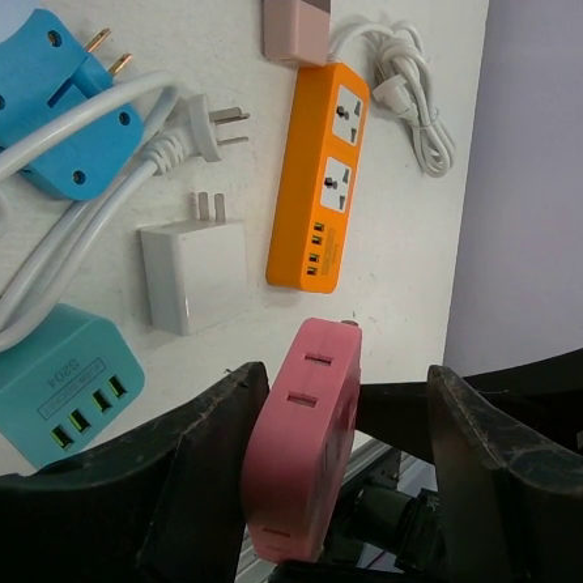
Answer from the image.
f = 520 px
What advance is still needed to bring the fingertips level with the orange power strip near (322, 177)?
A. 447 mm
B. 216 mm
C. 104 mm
B
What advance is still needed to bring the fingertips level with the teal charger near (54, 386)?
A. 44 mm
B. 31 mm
B
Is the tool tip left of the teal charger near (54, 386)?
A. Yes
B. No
B
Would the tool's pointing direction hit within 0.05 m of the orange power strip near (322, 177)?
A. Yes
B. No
B
